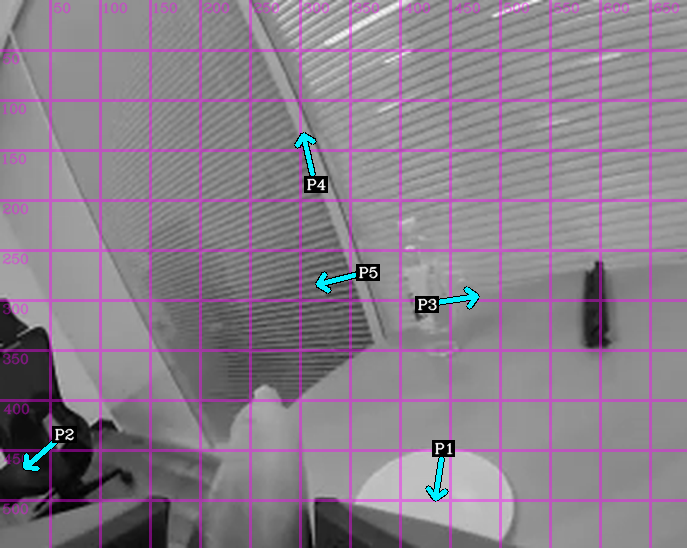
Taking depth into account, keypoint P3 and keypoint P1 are 59.0 cm apart.
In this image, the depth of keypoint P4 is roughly 86.2 cm.
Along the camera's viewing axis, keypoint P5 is 103.6 cm out.
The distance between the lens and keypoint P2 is 98.7 cm.
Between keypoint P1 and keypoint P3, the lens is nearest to keypoint P1.
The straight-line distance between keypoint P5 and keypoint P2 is 143.3 cm.
